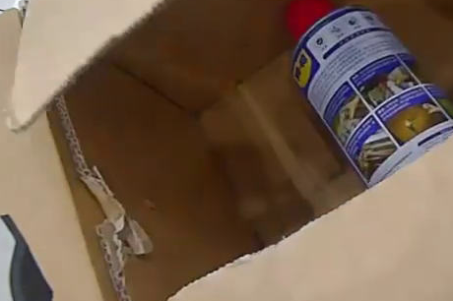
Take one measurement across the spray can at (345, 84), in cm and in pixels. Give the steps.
Physical size ≈ 6.6 cm
Endpoints: (313, 107), (403, 46)
Apparent size = √((403 - 313)² + (107 - 46)²) = 109 px
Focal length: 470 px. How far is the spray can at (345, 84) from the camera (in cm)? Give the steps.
Depth = focal length × physical size / apparent size = 470 × 6.6 / 109 = 28.5 cm
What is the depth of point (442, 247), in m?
0.122
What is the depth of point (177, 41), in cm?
30.0
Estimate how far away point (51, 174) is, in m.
0.196
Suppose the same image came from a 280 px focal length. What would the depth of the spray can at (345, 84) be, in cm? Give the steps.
Depth = focal length × physical size / apparent size = 280 × 6.6 / 109 = 17.0 cm
